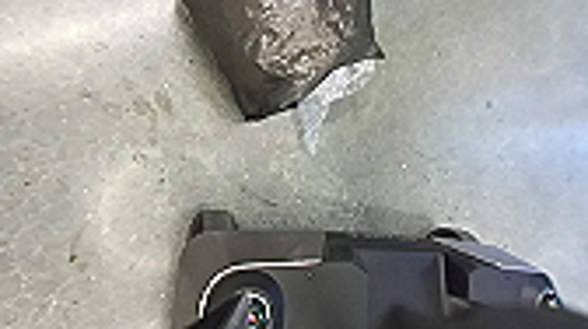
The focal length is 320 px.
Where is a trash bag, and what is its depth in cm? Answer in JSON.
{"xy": [281, 40], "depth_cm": 48.6}
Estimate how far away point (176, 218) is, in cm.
64.3
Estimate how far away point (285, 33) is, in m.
0.485
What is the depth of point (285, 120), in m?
0.704
